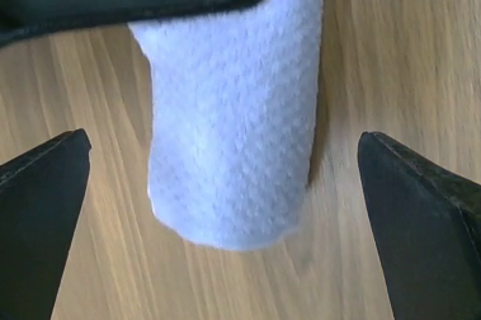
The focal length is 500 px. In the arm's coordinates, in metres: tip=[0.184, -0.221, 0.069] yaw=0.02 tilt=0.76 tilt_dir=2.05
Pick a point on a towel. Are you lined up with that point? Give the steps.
Towel: pixel (234, 75)
Spot straight below the gripper: (251, 119)
Offset right in the image ≈ -0.007 m
Offset up in the image ≈ 0.014 m
Image right, in the arm's axes = (cos(yaw), sin(yaw)) = (cos(0.02), sin(0.02)) = (1.000, 0.020)
Image up, in the arm's axes = (-sin(yaw), cos(yaw)) = (-0.020, 1.000)
Move = offset right × image right + offset up × image up = -0.007 × (1.000, 0.020) + 0.014 × (-0.020, 1.000) = (-0.007, 0.014) m
New position = tip + move = (0.184, -0.221) + (-0.007, 0.014) = (0.177, -0.207) m
Length of the move = √((-0.007)² + 0.014²) = 0.016 m
Lined up (within 0.02 m)? 0.016 < 0.02, so yes
